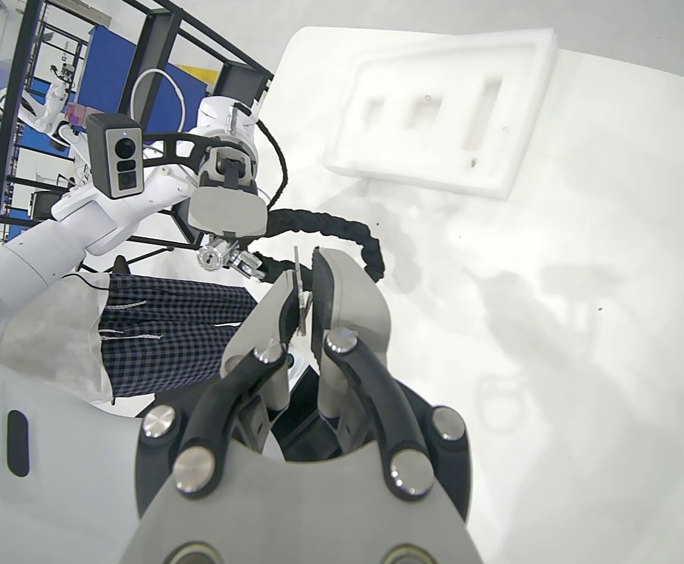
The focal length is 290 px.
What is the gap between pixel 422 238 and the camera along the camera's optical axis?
45.2 cm

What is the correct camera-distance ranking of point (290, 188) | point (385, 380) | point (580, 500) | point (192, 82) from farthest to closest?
point (192, 82)
point (290, 188)
point (580, 500)
point (385, 380)

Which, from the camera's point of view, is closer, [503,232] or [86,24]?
[503,232]

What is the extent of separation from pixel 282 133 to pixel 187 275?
1648mm

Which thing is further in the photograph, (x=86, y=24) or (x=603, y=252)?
(x=86, y=24)

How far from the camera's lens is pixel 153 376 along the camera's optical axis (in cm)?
74.2

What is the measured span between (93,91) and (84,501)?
1.883 m

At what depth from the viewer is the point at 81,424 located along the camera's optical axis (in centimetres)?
29.5

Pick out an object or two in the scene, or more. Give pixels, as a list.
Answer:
- key (302,302)

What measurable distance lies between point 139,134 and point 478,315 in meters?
0.436

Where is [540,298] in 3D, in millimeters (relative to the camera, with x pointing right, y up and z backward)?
(241, -20, -361)

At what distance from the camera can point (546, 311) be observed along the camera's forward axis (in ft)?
1.174

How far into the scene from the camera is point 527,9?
93.4cm

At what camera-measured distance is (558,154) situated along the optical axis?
1.156 feet

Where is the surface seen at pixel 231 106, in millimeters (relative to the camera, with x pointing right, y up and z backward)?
(-125, 197, -298)

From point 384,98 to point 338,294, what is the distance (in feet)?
1.549

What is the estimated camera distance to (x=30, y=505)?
20.0 centimetres

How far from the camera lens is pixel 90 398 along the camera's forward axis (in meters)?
0.623
